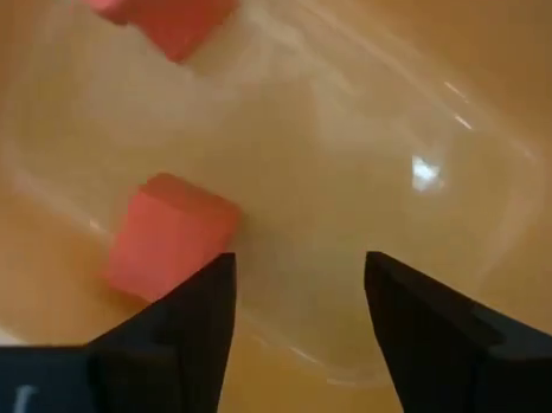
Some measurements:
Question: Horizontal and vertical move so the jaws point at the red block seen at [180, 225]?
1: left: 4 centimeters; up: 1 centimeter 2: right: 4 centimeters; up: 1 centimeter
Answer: 1

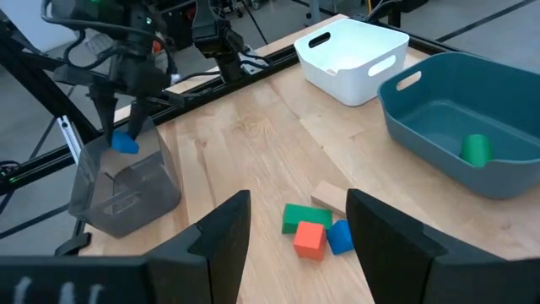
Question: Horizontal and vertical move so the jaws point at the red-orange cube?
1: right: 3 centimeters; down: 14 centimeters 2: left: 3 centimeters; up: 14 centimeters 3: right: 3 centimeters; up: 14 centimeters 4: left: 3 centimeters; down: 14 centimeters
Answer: 1

